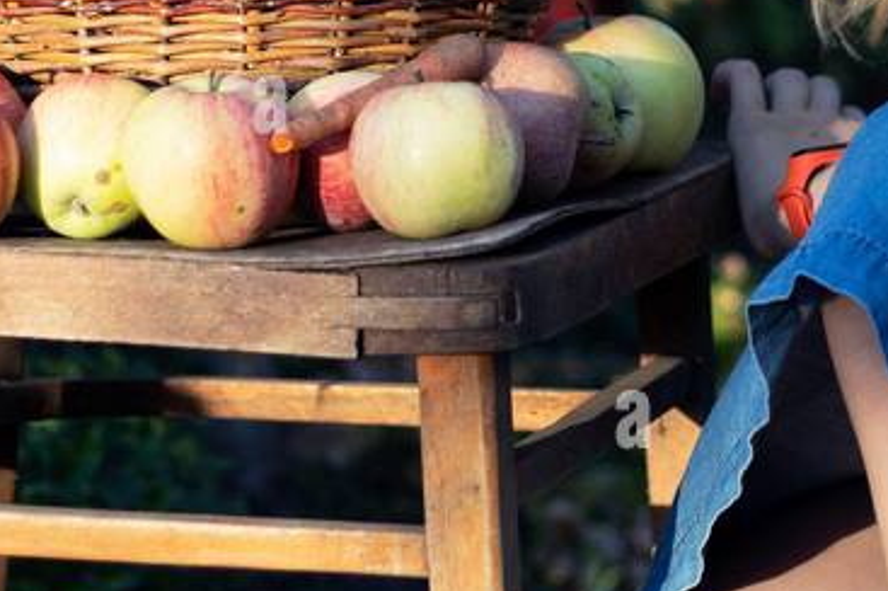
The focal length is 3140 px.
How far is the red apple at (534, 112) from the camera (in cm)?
202.5
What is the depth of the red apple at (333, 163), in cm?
197.3
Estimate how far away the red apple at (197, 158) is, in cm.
191.0
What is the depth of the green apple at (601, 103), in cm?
212.9
